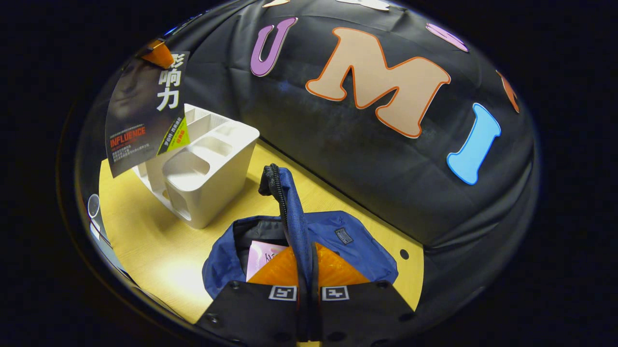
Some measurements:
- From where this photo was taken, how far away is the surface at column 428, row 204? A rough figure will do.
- Roughly 41 cm from the viewpoint.
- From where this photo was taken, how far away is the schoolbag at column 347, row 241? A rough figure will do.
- Roughly 35 cm from the viewpoint.
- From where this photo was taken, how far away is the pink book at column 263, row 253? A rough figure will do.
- Roughly 24 cm from the viewpoint.
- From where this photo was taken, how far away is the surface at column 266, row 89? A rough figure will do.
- Roughly 45 cm from the viewpoint.
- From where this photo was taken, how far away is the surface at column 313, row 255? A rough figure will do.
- Roughly 11 cm from the viewpoint.
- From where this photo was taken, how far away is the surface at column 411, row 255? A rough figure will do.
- Roughly 43 cm from the viewpoint.
